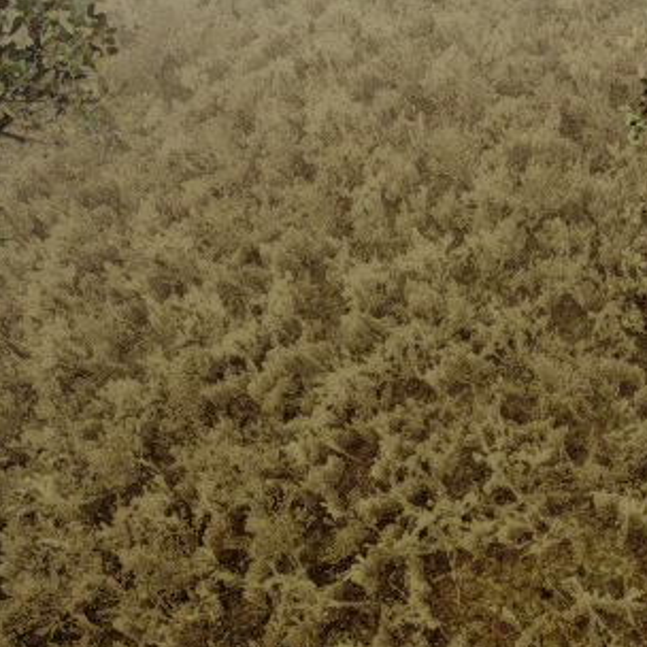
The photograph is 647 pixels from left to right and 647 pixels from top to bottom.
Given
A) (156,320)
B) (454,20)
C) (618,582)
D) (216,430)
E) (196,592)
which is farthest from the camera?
(454,20)

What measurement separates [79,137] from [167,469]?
5402 millimetres

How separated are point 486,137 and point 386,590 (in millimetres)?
4274

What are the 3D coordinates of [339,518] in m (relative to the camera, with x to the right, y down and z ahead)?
(0.17, 1.49, 5.42)

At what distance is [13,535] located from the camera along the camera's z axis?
620 cm

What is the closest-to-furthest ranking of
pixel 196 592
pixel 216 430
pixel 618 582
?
pixel 618 582
pixel 196 592
pixel 216 430

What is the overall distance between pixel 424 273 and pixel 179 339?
2.24m

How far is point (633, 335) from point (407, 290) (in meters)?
1.96

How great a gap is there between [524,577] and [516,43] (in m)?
5.57

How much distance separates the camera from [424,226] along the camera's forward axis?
6636 mm

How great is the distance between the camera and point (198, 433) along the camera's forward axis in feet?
20.7

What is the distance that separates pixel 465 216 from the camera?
601 cm

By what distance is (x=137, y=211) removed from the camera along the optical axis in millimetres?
8253

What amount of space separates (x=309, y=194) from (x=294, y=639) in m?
3.74

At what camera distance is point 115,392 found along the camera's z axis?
6659 millimetres

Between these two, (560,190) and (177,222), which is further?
(177,222)

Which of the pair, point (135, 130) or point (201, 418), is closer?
point (201, 418)

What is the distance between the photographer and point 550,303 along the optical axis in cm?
556

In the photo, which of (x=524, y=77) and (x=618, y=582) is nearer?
(x=618, y=582)

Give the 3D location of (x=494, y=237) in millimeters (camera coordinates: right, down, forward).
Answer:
(1505, -754, 5704)

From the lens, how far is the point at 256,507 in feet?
18.2

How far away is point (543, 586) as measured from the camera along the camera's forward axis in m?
4.58

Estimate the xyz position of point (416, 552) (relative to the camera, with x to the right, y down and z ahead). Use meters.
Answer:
(0.68, 1.57, 4.78)
